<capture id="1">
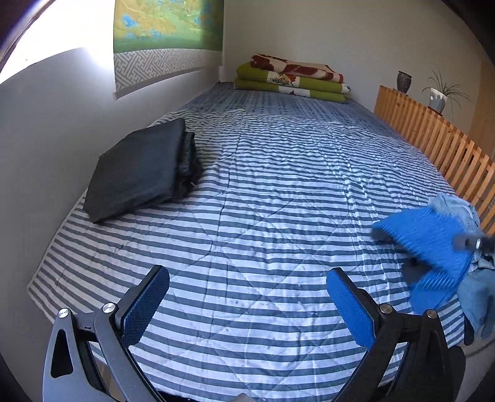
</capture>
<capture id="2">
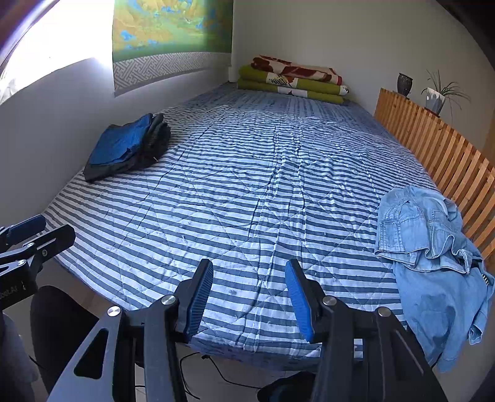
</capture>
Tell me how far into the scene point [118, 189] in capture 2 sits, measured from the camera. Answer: Depth: 41.6 cm.
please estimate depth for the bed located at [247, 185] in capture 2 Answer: Its depth is about 42.8 cm.
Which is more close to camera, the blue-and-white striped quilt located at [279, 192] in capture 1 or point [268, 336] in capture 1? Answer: Point [268, 336] in capture 1 sits closer.
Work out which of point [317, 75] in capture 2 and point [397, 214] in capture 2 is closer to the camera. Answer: That's point [397, 214] in capture 2.
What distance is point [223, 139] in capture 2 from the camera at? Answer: Around 58.9 cm.
